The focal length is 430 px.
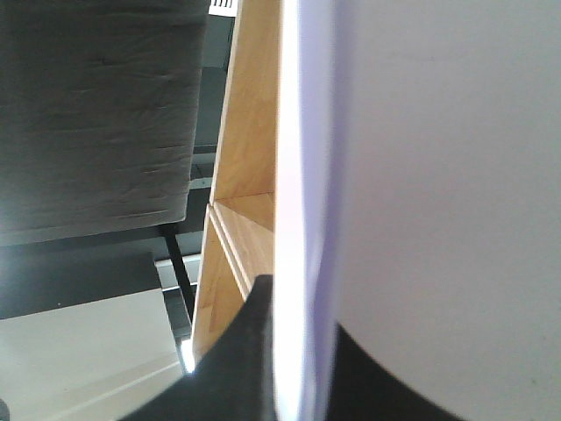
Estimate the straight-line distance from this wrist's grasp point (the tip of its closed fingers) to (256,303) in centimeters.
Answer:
2.4

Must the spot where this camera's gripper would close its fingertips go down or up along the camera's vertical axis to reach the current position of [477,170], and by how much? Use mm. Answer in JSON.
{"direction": "up", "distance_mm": 42}

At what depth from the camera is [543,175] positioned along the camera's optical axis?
0.210 meters

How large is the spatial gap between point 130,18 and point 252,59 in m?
0.417

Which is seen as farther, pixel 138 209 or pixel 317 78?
pixel 138 209

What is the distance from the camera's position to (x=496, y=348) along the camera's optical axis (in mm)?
225

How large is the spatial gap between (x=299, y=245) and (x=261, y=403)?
77mm

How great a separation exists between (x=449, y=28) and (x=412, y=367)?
0.579 ft

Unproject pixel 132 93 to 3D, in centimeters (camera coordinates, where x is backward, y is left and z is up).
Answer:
(-87.4, 29.4, 20.4)

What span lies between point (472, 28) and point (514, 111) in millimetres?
45

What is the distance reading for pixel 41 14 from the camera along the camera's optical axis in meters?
0.733

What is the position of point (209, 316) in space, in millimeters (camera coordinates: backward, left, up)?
(-799, 128, -221)

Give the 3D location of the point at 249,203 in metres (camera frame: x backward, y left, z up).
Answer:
(-0.635, 0.045, -0.012)

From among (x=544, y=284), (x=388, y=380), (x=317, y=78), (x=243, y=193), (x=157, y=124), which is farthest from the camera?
(x=157, y=124)

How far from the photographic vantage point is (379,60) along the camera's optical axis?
0.222 metres

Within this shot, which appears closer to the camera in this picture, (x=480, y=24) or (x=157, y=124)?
(x=480, y=24)

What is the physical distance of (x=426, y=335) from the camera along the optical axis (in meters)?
0.233

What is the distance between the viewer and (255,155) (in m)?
0.593

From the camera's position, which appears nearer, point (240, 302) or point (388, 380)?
point (388, 380)

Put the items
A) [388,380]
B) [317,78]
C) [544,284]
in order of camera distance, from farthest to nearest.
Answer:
[544,284] → [317,78] → [388,380]

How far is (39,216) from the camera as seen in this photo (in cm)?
88.8

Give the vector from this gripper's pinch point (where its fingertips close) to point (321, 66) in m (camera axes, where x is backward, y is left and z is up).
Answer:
(-0.041, -0.015, 0.078)

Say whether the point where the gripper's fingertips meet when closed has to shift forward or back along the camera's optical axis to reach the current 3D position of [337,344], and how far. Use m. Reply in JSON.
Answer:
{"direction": "back", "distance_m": 0.039}

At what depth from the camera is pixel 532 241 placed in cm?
21.7

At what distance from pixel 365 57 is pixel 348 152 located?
53 millimetres

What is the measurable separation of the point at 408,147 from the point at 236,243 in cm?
39.0

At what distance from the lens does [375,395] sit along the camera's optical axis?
0.065 m
